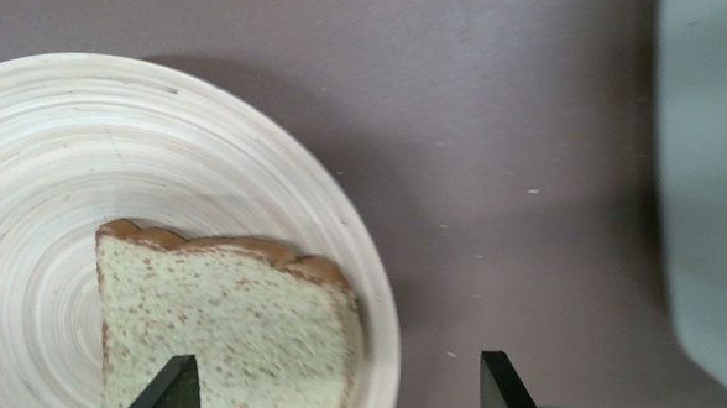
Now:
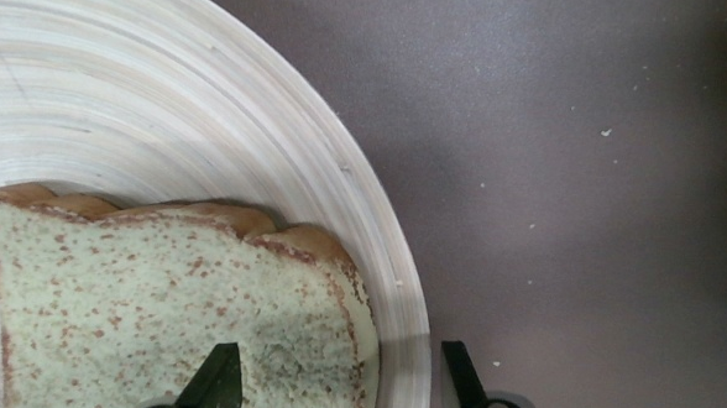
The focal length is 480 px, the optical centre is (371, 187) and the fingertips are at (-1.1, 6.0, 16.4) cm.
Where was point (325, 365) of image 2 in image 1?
[328, 352]
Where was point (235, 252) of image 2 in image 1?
[269, 275]
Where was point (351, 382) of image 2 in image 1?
[345, 364]
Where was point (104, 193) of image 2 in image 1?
[172, 227]
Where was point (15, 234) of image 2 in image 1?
[116, 257]
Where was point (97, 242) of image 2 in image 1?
[172, 265]
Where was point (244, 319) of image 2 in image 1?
[273, 320]
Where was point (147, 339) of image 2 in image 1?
[205, 331]
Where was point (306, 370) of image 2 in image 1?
[314, 355]
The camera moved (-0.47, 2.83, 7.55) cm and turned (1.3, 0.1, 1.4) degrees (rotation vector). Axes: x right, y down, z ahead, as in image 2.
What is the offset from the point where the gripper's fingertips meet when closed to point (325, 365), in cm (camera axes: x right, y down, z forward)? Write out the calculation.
Same point in image 1: (328, 352)
Lens distortion: small
Without the rotation = (328, 352) rotated by (-1.3, -0.1, -1.4) degrees = (331, 365)
Shift in x = 331 − 325 = 6 px, too small to triangulate
Depth by eye ≈ 16.0 cm
Right of the camera = (x − centre x) × depth / focal length = (325 − 371) × 16.0 / 480 = -1.5 cm
Down from the camera = (y − centre y) × depth / focal length = (365 − 187) × 16.0 / 480 = 5.9 cm
From the fingertips = (right, down, depth) − fingertips = (-1.5, 5.9, 16.0) − (-1.1, 6.0, 16.4) = (-0.4, -0.1, -0.4) cm
If I closed now, would that point be between the fingertips? yes
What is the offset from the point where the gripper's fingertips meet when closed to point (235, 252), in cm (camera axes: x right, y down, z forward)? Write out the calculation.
Same point in image 1: (269, 275)
Lens distortion: small
Without the rotation = (269, 275) rotated by (-1.3, -0.1, -1.4) degrees = (270, 289)
Shift in y = 289 − 252 = 37 px
Pixels from centre = 289 − 187 = 102 px
Depth = (focal length × move down − pixels from centre × move ahead) / shift = (480 × 2.83 − 102 × 7.55) / 37 = (1358.4 − 770.1) / 37 = 588.3 / 37 = 15.9 cm
Right of the camera = (x − centre x) × depth / focal length = (235 − 371) × 15.9 / 480 = -4.5 cm
Down from the camera = (y − centre y) × depth / focal length = (252 − 187) × 15.9 / 480 = 2.2 cm
From the fingertips = (right, down, depth) − fingertips = (-4.5, 2.2, 15.9) − (-1.1, 6.0, 16.4) = (-3.4, -3.8, -0.5) cm
If I closed now, would that point be between the fingertips? no
